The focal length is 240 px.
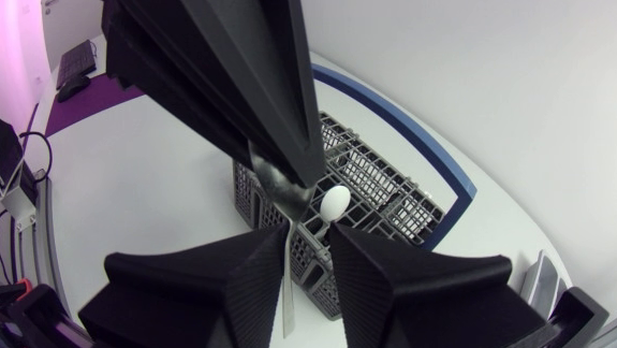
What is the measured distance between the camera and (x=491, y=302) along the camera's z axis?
35 mm

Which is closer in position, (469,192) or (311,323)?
(469,192)

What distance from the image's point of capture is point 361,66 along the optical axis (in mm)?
738

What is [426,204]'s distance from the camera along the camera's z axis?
0.261m

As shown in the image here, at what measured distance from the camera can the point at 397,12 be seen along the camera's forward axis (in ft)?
1.813

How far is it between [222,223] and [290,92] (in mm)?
295

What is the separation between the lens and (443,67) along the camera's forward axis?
21.28 inches

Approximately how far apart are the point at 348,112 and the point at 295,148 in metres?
0.553

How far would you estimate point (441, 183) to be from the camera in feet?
1.571

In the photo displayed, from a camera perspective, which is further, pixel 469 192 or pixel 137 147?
pixel 137 147

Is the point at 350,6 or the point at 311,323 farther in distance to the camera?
the point at 350,6

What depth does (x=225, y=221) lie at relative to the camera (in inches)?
12.73

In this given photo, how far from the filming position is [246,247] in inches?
2.63

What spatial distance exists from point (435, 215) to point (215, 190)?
12.03 inches

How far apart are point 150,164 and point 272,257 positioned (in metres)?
0.378

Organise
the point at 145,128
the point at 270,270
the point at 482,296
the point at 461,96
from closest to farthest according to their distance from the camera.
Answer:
the point at 482,296 → the point at 270,270 → the point at 145,128 → the point at 461,96

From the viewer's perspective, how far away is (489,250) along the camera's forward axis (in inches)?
14.65

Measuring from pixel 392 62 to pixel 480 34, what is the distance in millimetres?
290

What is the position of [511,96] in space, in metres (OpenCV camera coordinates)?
(0.506, -0.188, 0.428)

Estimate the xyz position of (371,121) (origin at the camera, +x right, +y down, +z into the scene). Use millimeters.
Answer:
(156, -128, 580)

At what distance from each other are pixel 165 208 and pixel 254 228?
138 millimetres

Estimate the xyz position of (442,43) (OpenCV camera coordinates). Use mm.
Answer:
(356, -342, 508)

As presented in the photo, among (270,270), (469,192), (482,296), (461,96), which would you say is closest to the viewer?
(482,296)
